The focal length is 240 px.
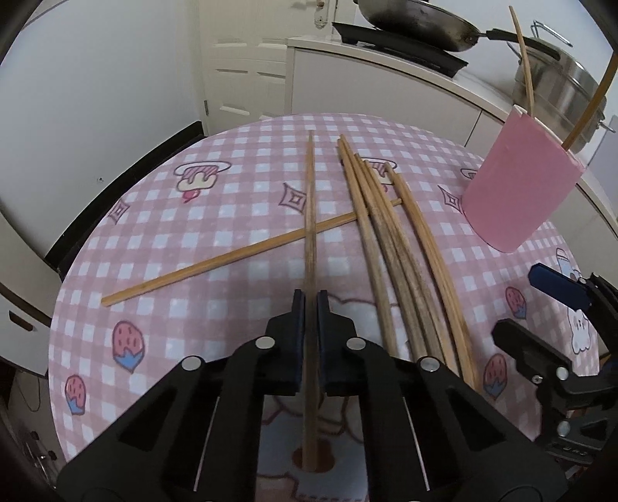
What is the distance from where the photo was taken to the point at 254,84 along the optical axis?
1.02 m

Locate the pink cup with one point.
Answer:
[518,193]

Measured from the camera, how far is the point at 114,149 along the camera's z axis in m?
0.92

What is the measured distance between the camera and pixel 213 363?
7.1cm

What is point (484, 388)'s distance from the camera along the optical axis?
9.7cm

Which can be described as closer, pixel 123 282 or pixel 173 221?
pixel 123 282

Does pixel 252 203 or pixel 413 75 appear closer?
pixel 252 203

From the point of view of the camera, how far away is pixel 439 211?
18.1cm

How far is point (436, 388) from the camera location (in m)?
0.05

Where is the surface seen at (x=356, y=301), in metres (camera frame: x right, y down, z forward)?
(0.026, 0.036, 0.131)

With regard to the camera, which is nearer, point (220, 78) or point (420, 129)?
point (420, 129)

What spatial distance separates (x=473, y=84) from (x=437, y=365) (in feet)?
1.91

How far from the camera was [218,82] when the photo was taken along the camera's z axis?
1086mm

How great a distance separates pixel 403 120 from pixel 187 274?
42.9 cm

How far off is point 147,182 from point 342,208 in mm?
173

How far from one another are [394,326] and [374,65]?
0.42 m

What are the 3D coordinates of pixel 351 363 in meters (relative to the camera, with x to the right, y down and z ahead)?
(0.014, 0.043, 0.073)

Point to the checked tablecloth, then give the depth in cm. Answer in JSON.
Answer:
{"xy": [193, 239], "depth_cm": 14.6}

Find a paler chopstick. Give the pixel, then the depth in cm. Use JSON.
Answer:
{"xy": [247, 251], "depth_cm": 14.2}

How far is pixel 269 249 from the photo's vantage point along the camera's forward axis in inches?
5.75
